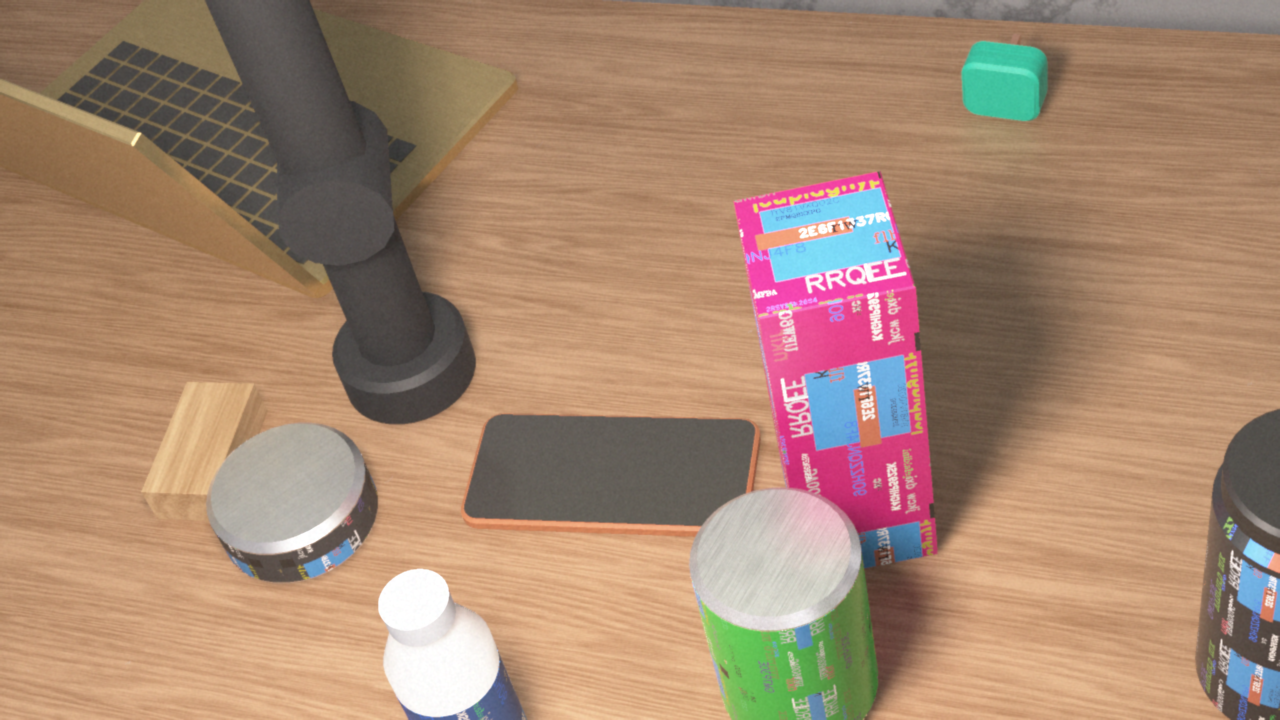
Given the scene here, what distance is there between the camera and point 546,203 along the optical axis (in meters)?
1.125

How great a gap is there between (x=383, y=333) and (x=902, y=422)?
0.985ft

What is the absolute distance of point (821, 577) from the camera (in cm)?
78.6

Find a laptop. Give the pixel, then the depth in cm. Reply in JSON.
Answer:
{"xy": [221, 134], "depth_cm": 119.9}

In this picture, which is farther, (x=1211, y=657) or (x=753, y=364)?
(x=753, y=364)

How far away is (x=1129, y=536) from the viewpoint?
0.903 meters

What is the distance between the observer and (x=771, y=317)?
77.5 cm

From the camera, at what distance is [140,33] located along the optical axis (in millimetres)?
1288

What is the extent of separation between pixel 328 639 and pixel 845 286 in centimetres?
34.0

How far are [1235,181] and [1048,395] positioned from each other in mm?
185

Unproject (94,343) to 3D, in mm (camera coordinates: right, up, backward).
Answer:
(-324, 10, -1112)

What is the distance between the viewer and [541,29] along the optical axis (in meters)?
1.236

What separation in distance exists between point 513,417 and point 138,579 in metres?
0.215

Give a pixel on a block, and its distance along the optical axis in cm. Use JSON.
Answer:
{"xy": [200, 445], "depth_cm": 101.0}

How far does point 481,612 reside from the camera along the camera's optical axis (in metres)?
0.938

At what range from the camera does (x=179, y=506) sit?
100.0 cm

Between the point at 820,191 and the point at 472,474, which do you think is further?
the point at 472,474

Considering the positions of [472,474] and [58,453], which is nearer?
[472,474]

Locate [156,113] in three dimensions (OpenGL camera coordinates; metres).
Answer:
(-0.317, 0.162, -1.225)
